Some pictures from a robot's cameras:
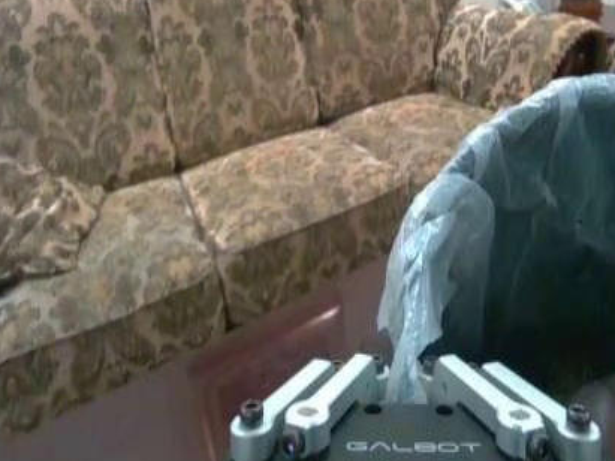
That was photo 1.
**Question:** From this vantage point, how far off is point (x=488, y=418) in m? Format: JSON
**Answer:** {"result_m": 0.14}

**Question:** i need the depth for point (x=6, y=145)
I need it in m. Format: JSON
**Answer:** {"result_m": 1.57}

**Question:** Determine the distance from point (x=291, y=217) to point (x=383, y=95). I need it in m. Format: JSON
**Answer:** {"result_m": 0.84}

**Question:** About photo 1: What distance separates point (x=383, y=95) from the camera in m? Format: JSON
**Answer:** {"result_m": 1.97}

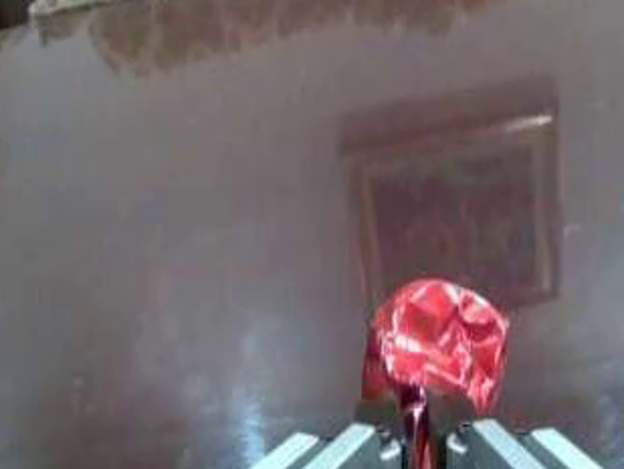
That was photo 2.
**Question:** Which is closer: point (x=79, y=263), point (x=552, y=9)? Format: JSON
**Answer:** {"result": "point (x=79, y=263)"}

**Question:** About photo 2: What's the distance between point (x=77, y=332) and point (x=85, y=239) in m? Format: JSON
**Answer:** {"result_m": 0.09}

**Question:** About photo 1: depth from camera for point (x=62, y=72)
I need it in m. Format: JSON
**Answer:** {"result_m": 1.60}

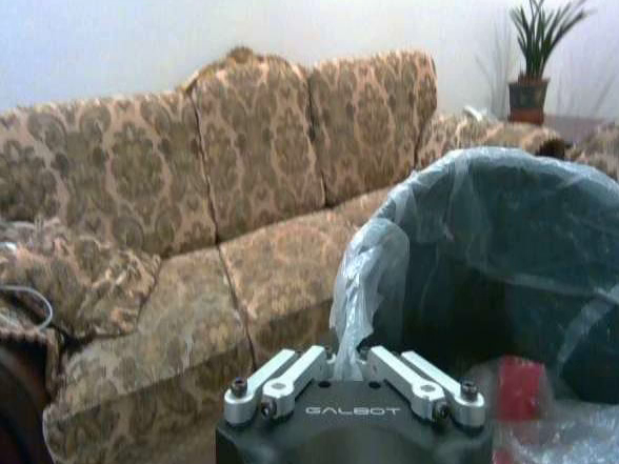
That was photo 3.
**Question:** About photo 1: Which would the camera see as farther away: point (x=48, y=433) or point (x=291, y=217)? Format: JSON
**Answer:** {"result": "point (x=291, y=217)"}

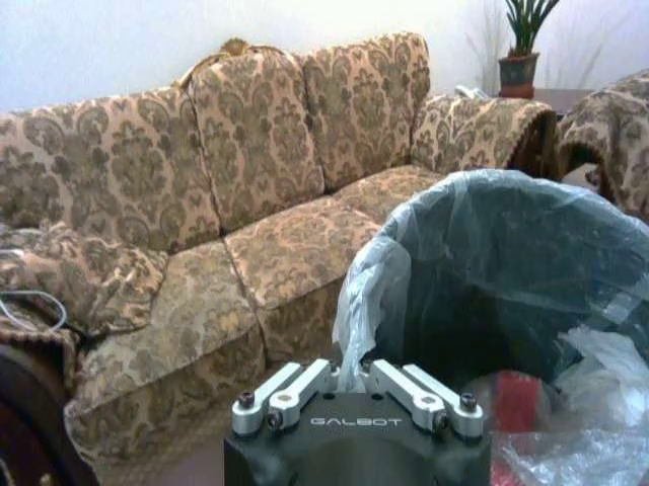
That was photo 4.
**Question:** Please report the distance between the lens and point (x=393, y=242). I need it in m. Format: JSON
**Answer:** {"result_m": 0.23}

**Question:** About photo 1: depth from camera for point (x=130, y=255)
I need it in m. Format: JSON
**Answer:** {"result_m": 1.29}

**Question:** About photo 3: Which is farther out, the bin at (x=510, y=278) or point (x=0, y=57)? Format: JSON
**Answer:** {"result": "point (x=0, y=57)"}

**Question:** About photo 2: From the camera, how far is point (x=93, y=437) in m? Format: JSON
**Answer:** {"result_m": 0.34}

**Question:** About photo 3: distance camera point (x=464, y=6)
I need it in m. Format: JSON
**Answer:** {"result_m": 2.26}

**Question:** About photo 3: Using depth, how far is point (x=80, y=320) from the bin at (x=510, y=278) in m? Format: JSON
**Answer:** {"result_m": 1.16}

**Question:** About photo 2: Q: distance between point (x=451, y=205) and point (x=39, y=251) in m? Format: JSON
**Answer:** {"result_m": 0.29}

